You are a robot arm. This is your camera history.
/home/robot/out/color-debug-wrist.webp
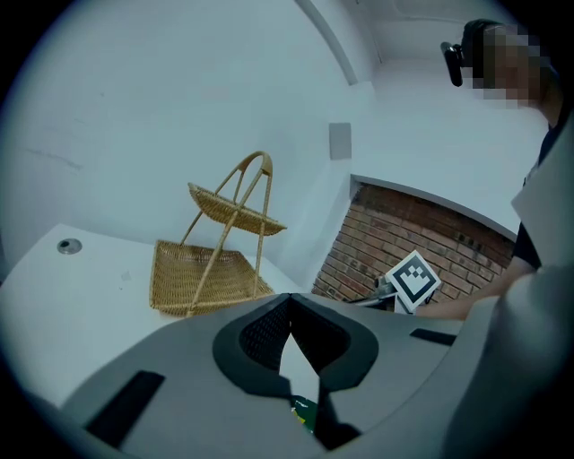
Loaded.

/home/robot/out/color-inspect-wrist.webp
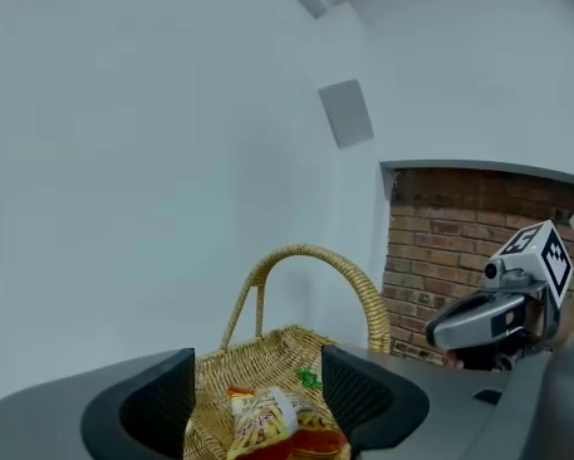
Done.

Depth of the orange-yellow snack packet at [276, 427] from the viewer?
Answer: Looks like 0.079 m.
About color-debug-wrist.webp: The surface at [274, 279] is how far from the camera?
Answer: About 0.502 m.
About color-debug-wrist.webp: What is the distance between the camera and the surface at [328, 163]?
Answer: Around 0.807 m.
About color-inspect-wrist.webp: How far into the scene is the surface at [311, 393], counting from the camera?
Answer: 0.158 m, roughly.
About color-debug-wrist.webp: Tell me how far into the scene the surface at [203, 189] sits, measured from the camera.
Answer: 0.282 m or so.
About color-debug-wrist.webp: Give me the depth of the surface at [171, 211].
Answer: The camera is 0.359 m from the surface at [171, 211].
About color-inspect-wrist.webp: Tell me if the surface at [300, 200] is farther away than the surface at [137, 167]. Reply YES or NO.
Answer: YES
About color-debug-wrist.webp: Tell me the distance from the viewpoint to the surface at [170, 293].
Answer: I'd estimate 0.194 m.
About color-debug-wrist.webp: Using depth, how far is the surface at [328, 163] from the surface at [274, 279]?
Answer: Around 0.762 m, point to point.
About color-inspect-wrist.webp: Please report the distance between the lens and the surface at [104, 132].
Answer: Roughly 0.182 m from the viewpoint.
